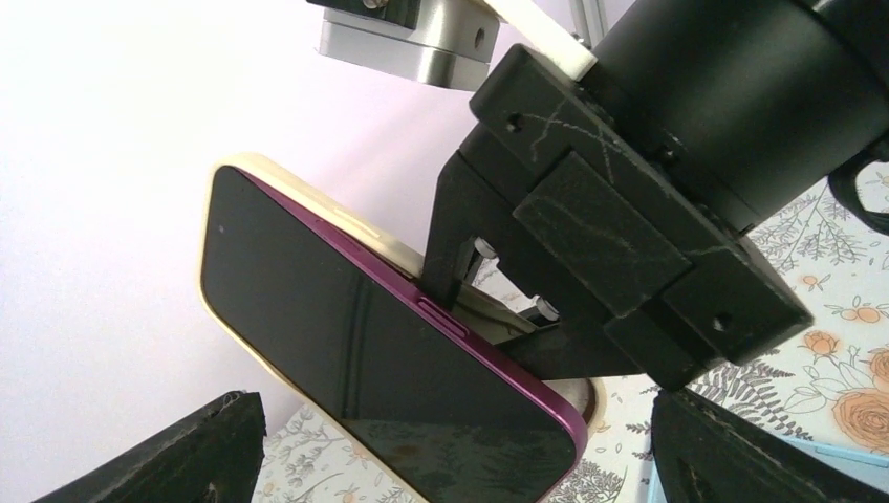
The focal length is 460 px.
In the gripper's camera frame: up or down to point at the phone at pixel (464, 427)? Move the hand down.
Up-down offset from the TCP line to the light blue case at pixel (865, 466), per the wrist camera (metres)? Jog 0.146 meters down.
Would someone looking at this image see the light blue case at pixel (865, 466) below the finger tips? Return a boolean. True.
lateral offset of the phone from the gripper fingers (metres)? 0.003 meters to the right, more or less.
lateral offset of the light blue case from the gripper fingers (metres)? Close to 0.233 meters to the right.
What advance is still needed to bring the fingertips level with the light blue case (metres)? Still 0.110 meters.
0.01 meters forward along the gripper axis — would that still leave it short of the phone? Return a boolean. True
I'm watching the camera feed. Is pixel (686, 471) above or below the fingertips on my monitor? Pixel (686, 471) appears below the fingertips in the frame.
